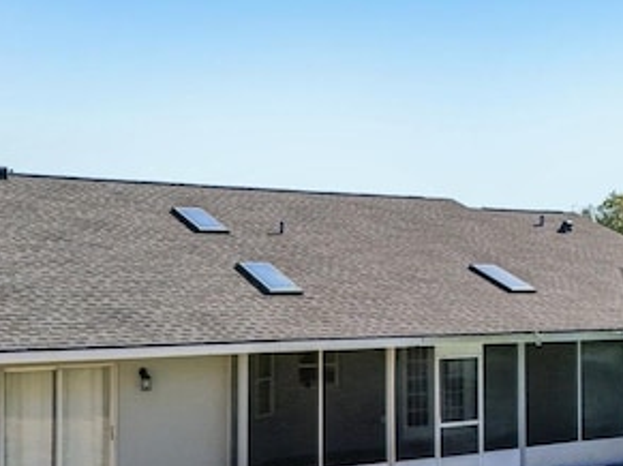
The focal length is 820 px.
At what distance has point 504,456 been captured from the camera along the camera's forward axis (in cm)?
1505

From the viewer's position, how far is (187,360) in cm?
1225

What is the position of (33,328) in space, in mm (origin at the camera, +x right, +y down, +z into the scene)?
(-3691, 1276, 10734)

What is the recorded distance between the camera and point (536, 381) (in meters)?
15.5

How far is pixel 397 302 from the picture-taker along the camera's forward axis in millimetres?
14802

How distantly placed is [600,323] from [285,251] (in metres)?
6.28

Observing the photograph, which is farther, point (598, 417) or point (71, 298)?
point (598, 417)

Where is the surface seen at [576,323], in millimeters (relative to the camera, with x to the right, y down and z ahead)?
(5065, 1760, 15546)

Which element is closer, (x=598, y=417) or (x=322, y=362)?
(x=322, y=362)

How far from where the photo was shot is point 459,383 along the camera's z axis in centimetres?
1476

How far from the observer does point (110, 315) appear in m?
11.7

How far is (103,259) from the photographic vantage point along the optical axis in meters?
13.6

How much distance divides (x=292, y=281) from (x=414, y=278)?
116 inches

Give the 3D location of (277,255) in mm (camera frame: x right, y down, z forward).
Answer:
(-661, 455, 15641)

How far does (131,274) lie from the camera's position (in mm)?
13276

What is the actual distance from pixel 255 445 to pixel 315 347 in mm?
1803

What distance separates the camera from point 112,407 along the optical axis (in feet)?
38.1

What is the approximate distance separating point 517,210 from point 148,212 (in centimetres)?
1162

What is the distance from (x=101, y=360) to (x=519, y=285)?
929 cm

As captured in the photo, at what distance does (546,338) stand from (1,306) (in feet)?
31.2
